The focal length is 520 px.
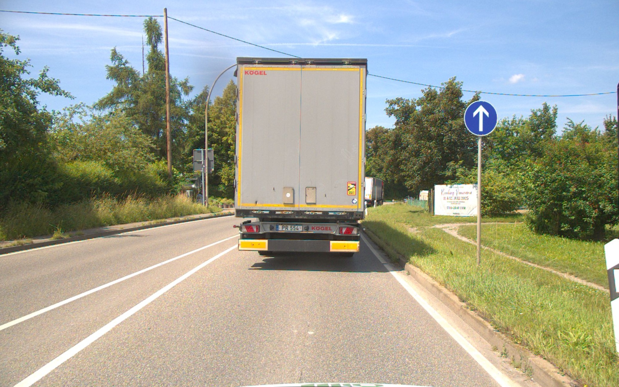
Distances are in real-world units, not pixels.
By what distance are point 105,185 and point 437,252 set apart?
1623 cm

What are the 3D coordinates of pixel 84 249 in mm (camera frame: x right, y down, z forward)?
(-5912, 1444, 13364)

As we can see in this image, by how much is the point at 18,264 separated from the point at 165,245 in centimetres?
432

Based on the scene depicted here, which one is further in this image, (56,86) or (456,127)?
(456,127)

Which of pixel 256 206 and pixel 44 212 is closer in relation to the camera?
pixel 256 206

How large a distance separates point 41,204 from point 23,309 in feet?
39.2

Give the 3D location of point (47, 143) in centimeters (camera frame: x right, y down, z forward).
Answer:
(-937, -155, 1830)

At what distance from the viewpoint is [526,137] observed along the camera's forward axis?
44089 mm

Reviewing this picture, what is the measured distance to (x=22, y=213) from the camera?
15.9m

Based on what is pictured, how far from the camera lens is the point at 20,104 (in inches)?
650

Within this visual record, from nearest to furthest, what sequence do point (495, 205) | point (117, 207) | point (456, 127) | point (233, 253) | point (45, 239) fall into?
1. point (233, 253)
2. point (45, 239)
3. point (117, 207)
4. point (495, 205)
5. point (456, 127)

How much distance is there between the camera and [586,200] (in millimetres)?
16788

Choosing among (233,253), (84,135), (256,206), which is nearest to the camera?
(256,206)

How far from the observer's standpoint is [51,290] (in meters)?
8.02

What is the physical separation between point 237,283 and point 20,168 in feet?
39.0

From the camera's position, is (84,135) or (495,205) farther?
(495,205)

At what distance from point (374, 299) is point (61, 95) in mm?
12847

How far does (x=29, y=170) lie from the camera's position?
678 inches

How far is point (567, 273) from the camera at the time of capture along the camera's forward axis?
11.9 metres

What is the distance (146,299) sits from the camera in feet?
24.2

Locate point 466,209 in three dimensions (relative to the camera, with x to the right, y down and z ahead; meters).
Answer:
(8.71, 1.03, 29.79)

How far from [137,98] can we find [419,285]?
33.3m

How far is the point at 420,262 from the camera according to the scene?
992cm
